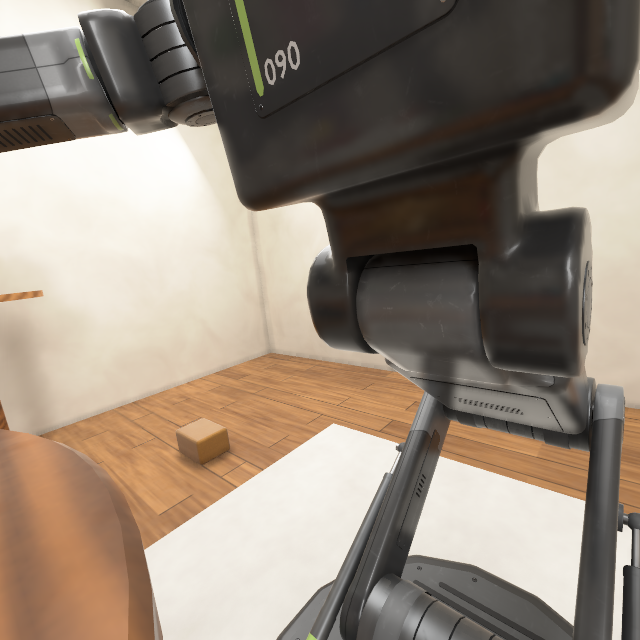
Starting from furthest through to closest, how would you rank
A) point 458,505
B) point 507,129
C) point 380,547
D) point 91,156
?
1. point 91,156
2. point 458,505
3. point 380,547
4. point 507,129

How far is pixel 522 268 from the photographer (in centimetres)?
23.4

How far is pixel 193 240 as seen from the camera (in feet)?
8.943

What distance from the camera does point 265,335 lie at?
330.3 centimetres

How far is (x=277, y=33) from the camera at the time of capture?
0.231 m

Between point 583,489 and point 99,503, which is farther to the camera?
point 583,489

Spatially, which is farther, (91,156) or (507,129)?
(91,156)

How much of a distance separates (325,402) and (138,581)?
6.359 feet

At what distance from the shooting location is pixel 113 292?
2.316 metres

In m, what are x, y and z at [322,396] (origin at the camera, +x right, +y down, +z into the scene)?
(0.016, 0.482, 2.151)

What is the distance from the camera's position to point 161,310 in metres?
2.558

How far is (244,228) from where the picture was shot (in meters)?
3.081

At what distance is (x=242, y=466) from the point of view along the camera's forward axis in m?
1.491

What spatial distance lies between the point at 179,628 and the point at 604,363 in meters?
1.965

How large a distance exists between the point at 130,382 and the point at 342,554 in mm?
2028

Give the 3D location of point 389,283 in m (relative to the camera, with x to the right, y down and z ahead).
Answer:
(0.064, -0.034, 0.314)

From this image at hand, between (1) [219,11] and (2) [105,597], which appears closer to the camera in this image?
(2) [105,597]

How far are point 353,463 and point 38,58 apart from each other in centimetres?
140.8

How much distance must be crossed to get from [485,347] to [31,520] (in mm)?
324

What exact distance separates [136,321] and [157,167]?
1.135 metres

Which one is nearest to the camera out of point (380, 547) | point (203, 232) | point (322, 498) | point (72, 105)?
point (72, 105)

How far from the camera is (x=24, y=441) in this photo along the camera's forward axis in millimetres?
313

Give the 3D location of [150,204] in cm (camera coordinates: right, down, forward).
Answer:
(-122.7, -83.6, 247.3)
